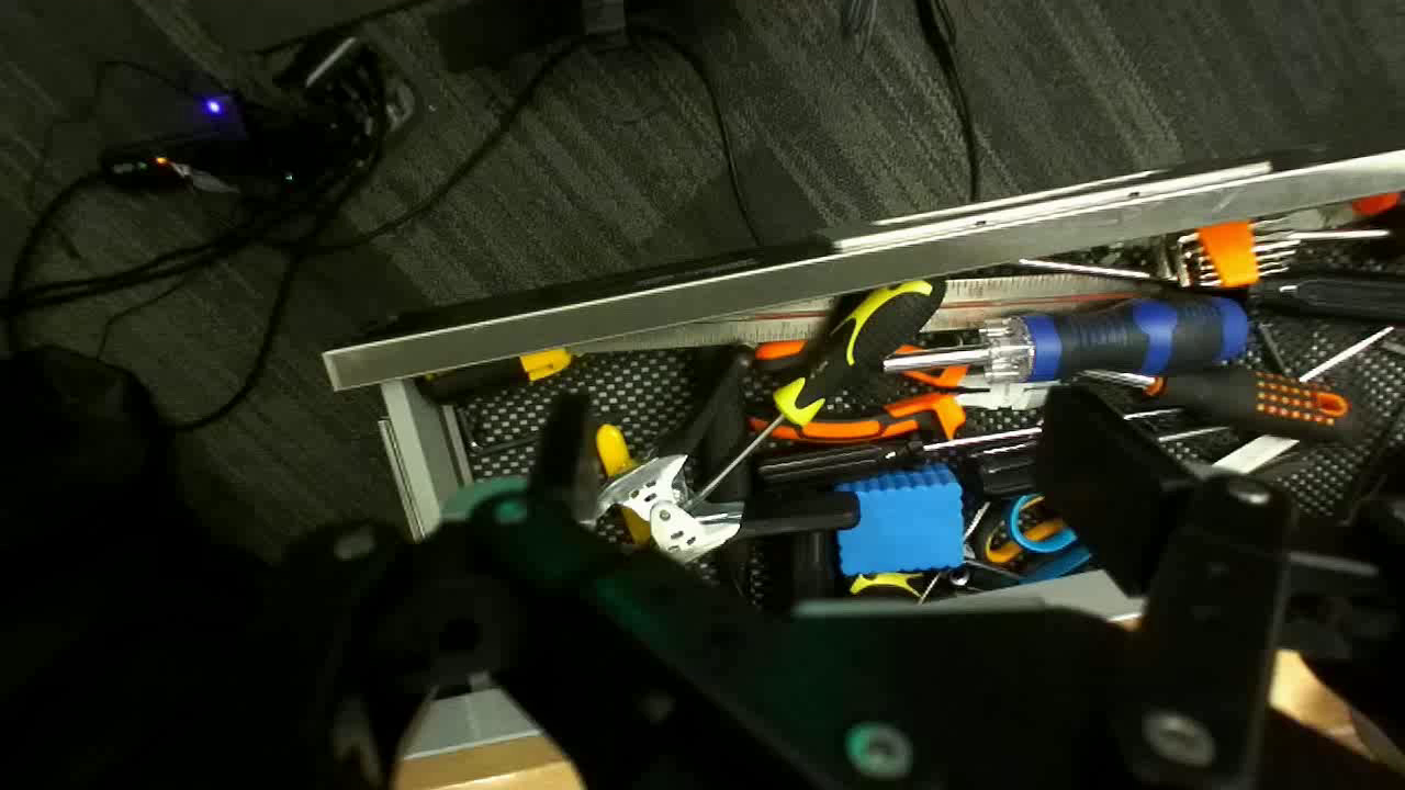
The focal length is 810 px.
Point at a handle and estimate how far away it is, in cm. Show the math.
Pixel: (1154, 336)
Edges: (1032, 343), (1247, 332)
Size in pixels = sqrt((1247 - 1032)^2 + (343 - 332)^2) = 215 px
True size ≈ 11.5 cm
Depth = focal length * true size / size in pixels = 810 * 11.5 / 215 = 43.3 cm
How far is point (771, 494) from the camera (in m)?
0.451
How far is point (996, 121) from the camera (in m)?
1.110
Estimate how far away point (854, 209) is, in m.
1.130
